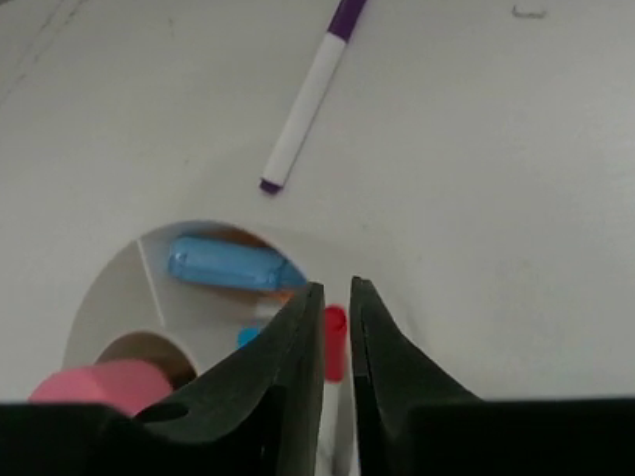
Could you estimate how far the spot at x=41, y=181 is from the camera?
44.7 centimetres
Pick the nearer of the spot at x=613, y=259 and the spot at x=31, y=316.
the spot at x=613, y=259
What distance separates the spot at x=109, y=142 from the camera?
41.6 centimetres
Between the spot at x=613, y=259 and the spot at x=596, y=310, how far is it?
2.4 centimetres
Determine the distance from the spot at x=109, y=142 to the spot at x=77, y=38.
8.9 centimetres
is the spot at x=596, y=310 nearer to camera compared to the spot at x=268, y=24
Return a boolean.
true
